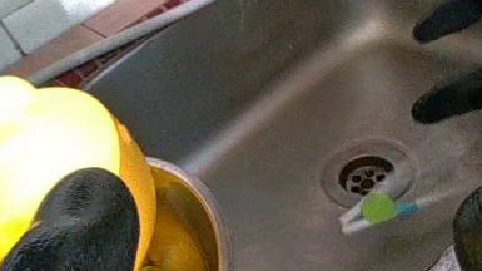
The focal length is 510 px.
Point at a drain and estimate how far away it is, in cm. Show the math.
Position in the image: (363, 164)
Edge pixels: (322, 181), (409, 161)
Size in pixels = √((409 − 322)² + (181 − 161)²) = 89 px
Real size ≈ 8.2 cm
Depth = focal length × real size / size in pixels = 510 × 8.2 / 89 = 47.0 cm
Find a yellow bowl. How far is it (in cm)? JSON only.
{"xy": [18, 136], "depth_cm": 23.9}
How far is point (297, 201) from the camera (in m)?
0.47
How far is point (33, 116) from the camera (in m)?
0.23
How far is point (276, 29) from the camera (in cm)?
51.9
